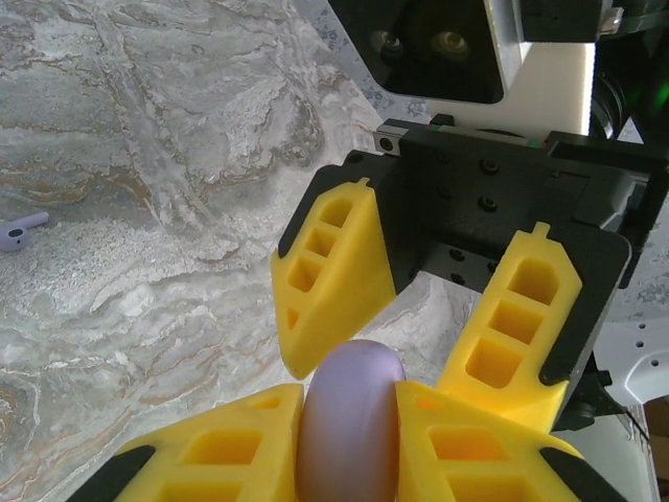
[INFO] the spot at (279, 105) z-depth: 44.5cm
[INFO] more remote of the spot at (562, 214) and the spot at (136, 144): the spot at (136, 144)
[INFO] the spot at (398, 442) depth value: 7.6cm
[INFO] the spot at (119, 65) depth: 32.3cm
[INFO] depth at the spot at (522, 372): 9.3cm
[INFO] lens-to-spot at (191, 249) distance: 30.4cm
